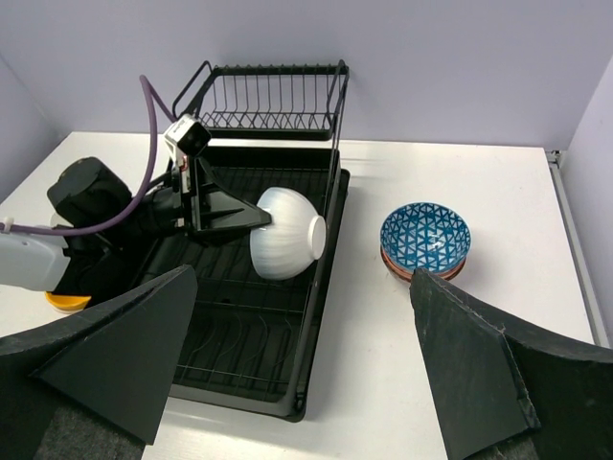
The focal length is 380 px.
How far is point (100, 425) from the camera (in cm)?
8.5
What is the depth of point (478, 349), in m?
0.087
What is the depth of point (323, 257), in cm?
50.7
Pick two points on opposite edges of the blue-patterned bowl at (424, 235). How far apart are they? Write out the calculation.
Actual size ≈ 11.8 cm
Opposite edges: (380, 235), (470, 239)
Apparent size = √((470 − 380)² + (239 − 235)²) = 90 px
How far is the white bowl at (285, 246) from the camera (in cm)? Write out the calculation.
Actual size ≈ 10.7 cm
Opposite edges: (279, 279), (297, 193)
Apparent size = √((297 − 279)² + (279 − 193)²) = 88 px
Distance = focal length × actual size ÷ apparent size = 380 × 10.7 ÷ 88 = 46.2 cm
